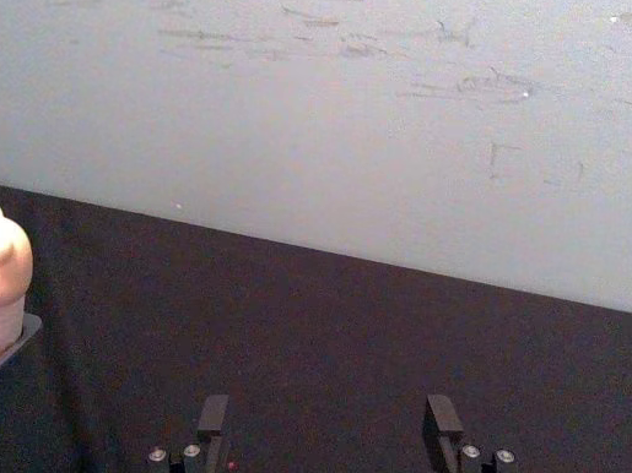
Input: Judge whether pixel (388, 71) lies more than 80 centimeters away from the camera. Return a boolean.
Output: False
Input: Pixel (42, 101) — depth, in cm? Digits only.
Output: 41.2
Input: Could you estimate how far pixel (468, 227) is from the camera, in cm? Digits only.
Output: 38.9
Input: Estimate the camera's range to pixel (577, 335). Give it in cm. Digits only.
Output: 34.5
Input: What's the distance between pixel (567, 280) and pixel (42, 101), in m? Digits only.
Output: 0.464
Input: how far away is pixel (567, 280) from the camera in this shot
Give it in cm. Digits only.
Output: 39.3
